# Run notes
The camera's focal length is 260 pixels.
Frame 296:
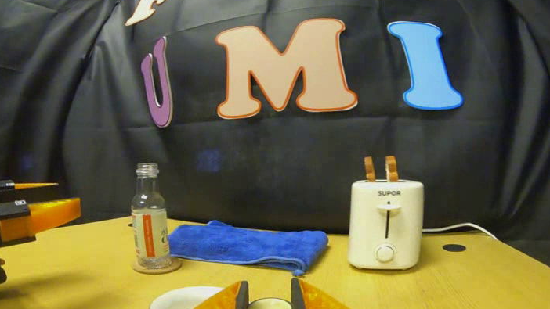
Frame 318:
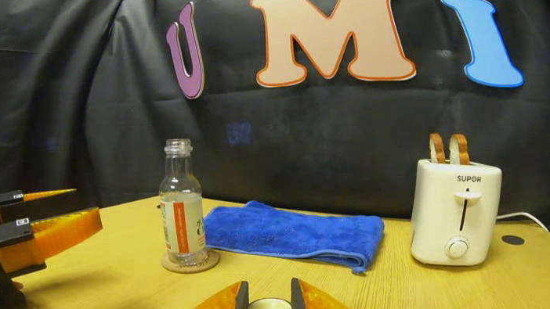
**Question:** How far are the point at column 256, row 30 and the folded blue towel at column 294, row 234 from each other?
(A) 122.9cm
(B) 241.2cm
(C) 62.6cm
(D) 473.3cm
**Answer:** (C) 62.6cm

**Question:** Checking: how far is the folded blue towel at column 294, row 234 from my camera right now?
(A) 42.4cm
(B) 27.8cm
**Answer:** (A) 42.4cm

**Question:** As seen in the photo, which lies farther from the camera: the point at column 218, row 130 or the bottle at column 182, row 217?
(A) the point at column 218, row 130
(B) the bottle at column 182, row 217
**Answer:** (A) the point at column 218, row 130

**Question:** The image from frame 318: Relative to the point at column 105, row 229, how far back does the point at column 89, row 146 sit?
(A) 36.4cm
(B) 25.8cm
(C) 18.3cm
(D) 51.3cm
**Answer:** (D) 51.3cm

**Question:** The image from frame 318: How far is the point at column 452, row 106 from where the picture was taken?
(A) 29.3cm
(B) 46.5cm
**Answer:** (B) 46.5cm

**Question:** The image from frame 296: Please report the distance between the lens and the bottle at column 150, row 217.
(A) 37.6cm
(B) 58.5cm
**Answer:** (A) 37.6cm

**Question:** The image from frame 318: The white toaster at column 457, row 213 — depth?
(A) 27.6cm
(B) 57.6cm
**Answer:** (A) 27.6cm

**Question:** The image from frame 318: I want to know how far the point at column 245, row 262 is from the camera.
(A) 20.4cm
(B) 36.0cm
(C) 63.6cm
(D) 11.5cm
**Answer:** (B) 36.0cm

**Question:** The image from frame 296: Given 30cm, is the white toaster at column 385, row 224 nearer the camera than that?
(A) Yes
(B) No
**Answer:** (B) No

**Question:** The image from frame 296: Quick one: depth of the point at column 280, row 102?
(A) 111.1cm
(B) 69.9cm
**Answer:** (B) 69.9cm

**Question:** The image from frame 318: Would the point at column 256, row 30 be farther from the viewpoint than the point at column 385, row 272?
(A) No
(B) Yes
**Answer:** (B) Yes

